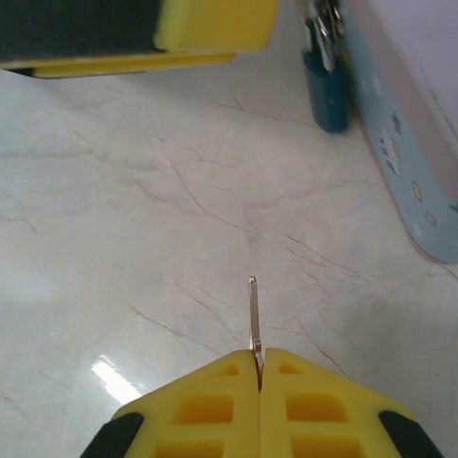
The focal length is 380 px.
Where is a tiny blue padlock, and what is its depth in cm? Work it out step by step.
Pixel: (324, 69)
Opposite edges: (305, 73), (343, 66)
Size in the image = √((343 − 305)² + (73 − 66)²) = 39 px
Actual size ≈ 1.4 cm
Depth = focal length × actual size / size in the image = 380 × 1.4 / 39 = 13.6 cm
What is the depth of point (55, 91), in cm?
20.3
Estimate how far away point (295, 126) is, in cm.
16.0
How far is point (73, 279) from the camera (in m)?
0.17
